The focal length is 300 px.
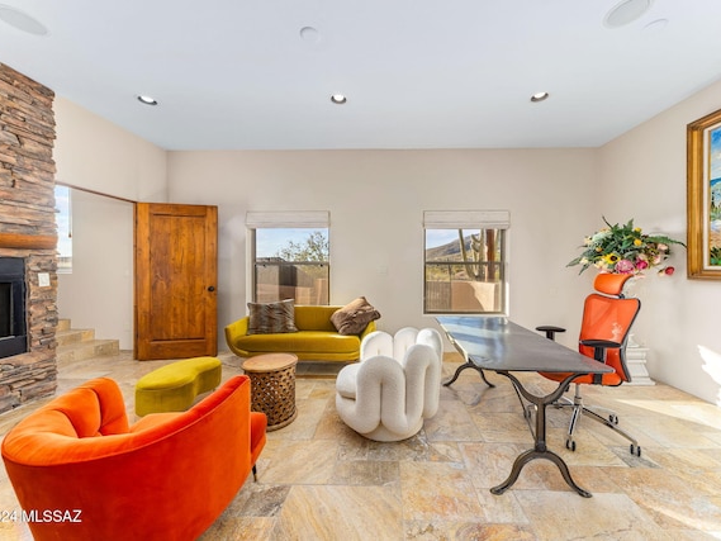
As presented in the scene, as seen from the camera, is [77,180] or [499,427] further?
[77,180]

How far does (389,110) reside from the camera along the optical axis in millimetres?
3087

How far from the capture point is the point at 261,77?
2.60m

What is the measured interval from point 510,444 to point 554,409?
81cm

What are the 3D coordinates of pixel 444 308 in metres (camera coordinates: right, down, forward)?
(1.24, 0.55, 4.22)

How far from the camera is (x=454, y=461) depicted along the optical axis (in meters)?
1.84

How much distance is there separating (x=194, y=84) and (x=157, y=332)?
9.78ft

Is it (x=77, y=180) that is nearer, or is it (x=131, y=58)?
(x=131, y=58)

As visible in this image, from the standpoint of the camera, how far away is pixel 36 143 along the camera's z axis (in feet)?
9.36

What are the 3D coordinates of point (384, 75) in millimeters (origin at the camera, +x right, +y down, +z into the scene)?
(218, -1654, 2502)

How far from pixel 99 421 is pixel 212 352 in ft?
9.13

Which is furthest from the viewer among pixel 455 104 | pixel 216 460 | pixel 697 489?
pixel 455 104

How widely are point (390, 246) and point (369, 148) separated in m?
1.39

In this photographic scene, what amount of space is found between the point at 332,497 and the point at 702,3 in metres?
3.65

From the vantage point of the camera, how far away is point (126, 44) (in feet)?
7.45

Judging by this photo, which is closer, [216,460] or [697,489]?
[216,460]

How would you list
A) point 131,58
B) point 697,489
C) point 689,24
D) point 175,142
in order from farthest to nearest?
point 175,142
point 131,58
point 689,24
point 697,489

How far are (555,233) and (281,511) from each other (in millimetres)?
4316

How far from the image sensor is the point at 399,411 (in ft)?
6.28

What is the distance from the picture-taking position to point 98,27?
2.12m

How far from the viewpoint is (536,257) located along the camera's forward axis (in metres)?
3.99

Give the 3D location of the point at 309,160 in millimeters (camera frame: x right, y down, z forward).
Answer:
(-690, -1554, 4225)

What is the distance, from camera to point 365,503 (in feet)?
5.05
